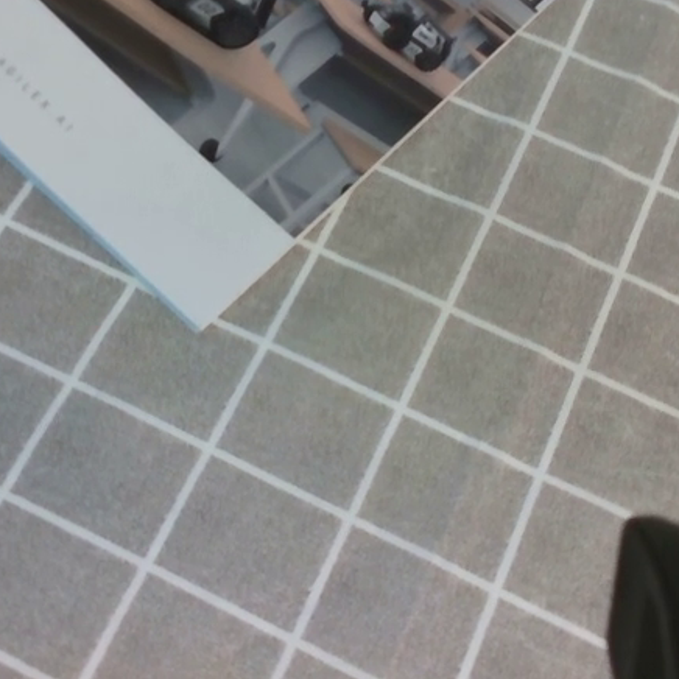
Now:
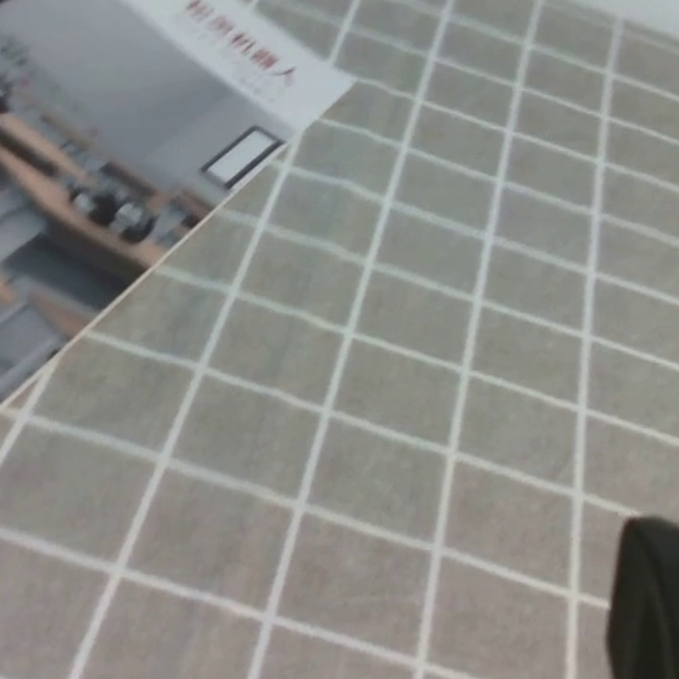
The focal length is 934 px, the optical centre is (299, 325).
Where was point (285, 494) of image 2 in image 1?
[567, 357]
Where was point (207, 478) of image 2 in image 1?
[489, 330]
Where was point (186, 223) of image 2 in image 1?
[483, 48]
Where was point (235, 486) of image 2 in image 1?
[517, 341]
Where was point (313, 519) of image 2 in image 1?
[594, 385]
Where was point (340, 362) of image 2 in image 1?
[640, 217]
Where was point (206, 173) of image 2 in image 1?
out of view
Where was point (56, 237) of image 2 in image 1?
[351, 60]
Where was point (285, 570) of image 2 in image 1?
[561, 432]
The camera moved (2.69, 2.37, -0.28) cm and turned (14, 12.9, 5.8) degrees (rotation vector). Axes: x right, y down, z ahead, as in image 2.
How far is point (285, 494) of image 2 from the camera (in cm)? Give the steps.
Same point in image 1: (567, 357)
Lens distortion: small
Corrected for the turn = (567, 357) rotated by (-14, -12.9, -5.8) degrees = (368, 570)
Parallax in x = 368 − 285 = 83 px
Pixels from centre = 368 − 299 = 69 px
Depth = (focal length × move right − pixels from centre × move ahead) / parallax = (934 × 2.69 − 69 × (-0.28)) / 83 = (2512.46 − (-19.32)) / 83 = 2531.78 / 83 = 30.5 cm
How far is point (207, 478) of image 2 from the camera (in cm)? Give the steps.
Same point in image 1: (489, 330)
Lens distortion: small
Corrected for the turn = (489, 330) rotated by (-14, -12.9, -5.8) degrees = (289, 552)
Parallax in x = 289 − 207 = 82 px
Pixels from centre = 289 − 299 = -10 px
Depth = (focal length × move right − pixels from centre × move ahead) / parallax = (934 × 2.69 − (-10) × (-0.28)) / 82 = (2512.46 − 2.8) / 82 = 2509.66 / 82 = 30.6 cm
